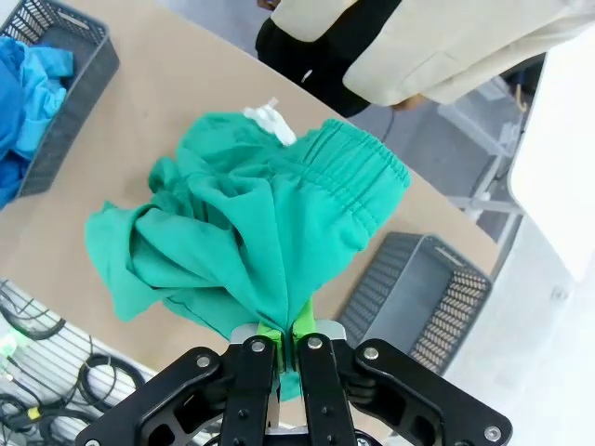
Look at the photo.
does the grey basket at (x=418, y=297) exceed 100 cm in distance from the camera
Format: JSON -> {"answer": false}
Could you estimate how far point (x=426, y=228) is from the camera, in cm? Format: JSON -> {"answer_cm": 66.2}
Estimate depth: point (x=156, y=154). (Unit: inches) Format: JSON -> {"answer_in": 21.1}
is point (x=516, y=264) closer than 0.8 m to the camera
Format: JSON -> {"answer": false}
